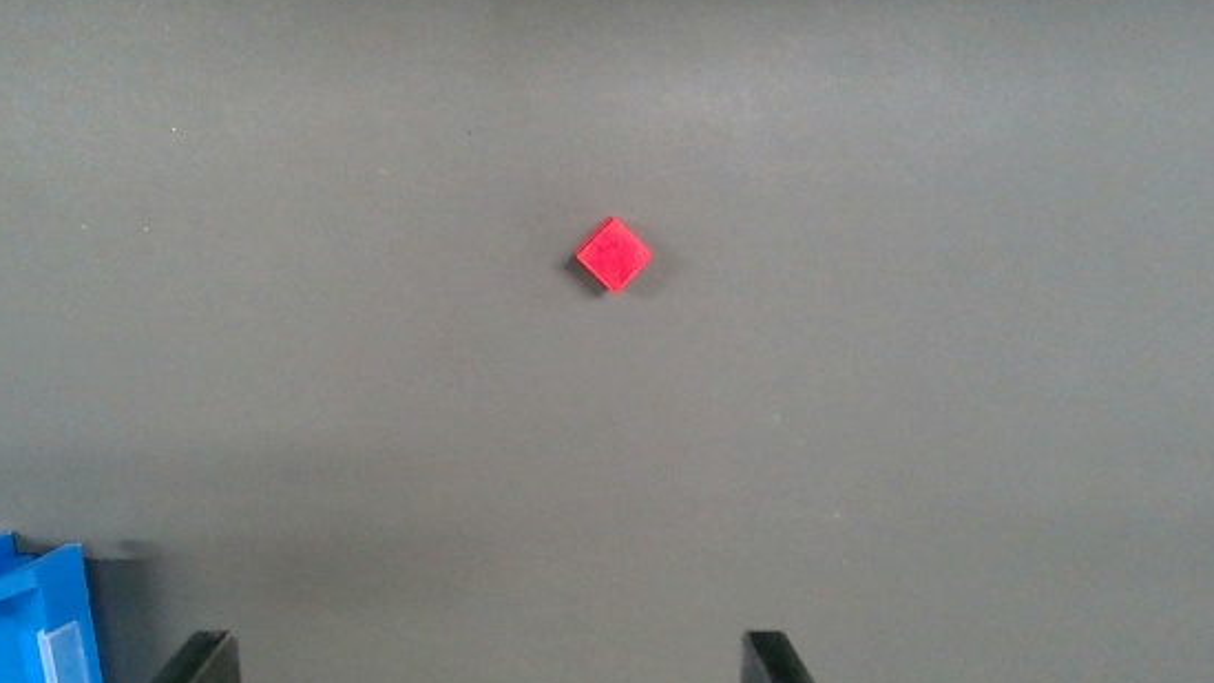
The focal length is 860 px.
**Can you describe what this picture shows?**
A small red cube rests on a grey surface, with part of a blue plastic container at the lower left and two dark gripper tips along the bottom edge.

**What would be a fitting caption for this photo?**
A lone red block sits on a plain grey surface in front of an open gripper.

**For a two-finger grasp, how wide is the red cube seen at (613, 257)? I need it in cm.**
3.9

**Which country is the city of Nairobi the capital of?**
Kenya

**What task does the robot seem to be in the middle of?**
The gripper seems to be getting ready to pick up a small block, perhaps to put it in the nearby bin.

